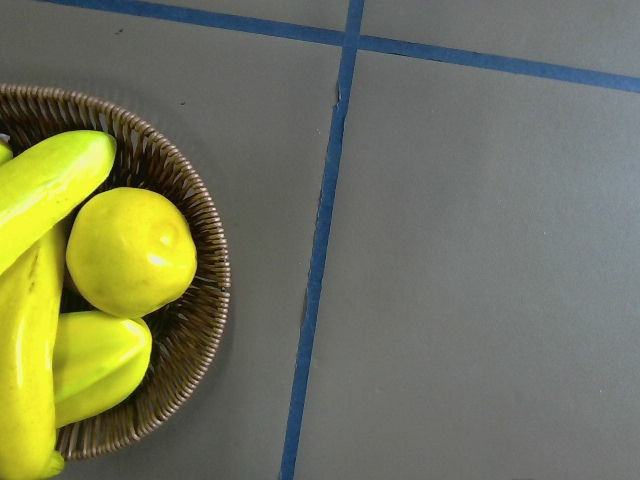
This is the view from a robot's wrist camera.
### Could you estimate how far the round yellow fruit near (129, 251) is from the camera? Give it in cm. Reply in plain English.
The round yellow fruit near (129, 251) sits 25.1 centimetres from the camera.

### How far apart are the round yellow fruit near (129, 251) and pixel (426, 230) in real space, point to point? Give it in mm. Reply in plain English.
A straight line from the round yellow fruit near (129, 251) to pixel (426, 230) would be 197 millimetres long.

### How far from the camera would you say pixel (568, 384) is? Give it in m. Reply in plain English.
Pixel (568, 384) appears at a camera distance of 0.339 metres.

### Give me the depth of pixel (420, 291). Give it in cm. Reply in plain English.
The camera is separated from pixel (420, 291) by 33.3 centimetres.

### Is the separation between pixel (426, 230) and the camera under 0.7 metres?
Yes.

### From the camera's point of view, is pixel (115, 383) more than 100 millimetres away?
Yes.

